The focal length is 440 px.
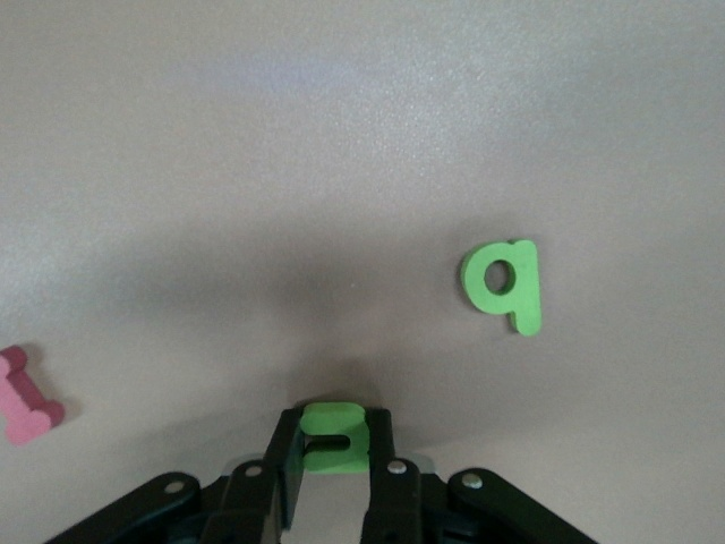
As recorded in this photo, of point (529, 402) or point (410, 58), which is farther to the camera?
point (529, 402)

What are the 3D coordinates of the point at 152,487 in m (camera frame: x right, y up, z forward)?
(-0.053, -0.053, 0.108)

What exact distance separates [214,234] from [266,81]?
5.2cm

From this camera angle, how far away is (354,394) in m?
0.16

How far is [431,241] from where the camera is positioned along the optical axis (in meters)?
0.15

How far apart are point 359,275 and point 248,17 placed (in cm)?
8.8

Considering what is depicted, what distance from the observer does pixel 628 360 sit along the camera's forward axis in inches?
6.12

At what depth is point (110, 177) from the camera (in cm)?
14.3

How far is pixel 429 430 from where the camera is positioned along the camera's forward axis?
0.525ft

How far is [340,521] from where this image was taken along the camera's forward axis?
0.548 feet

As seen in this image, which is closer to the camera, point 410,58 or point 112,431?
point 410,58

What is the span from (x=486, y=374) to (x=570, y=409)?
3.4 centimetres

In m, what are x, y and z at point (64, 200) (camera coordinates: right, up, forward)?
(-0.100, 0.025, 0.144)

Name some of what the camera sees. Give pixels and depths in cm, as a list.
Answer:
- green letter (337, 418): 14.7 cm

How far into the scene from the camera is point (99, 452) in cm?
16.1

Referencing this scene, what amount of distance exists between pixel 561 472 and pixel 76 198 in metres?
0.20

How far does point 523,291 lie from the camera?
5.62 inches
